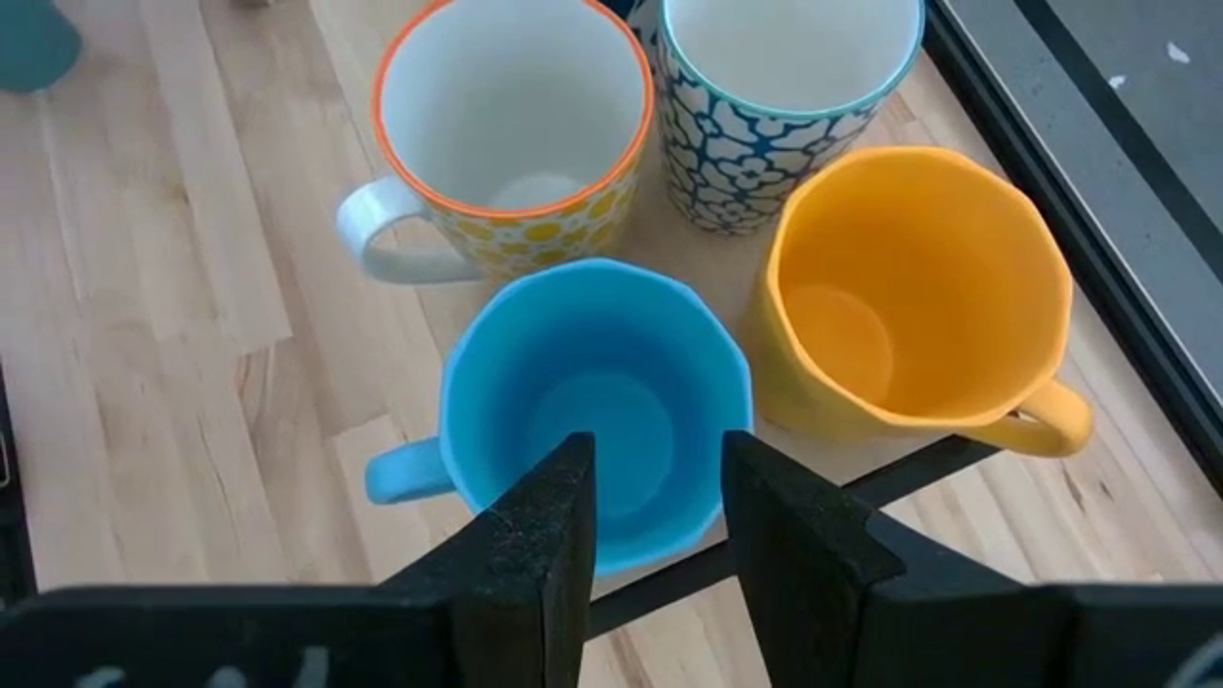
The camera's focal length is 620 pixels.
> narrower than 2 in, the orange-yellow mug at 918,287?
No
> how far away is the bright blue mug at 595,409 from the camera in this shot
10.2 in
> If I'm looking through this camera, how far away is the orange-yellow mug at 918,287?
9.4 in
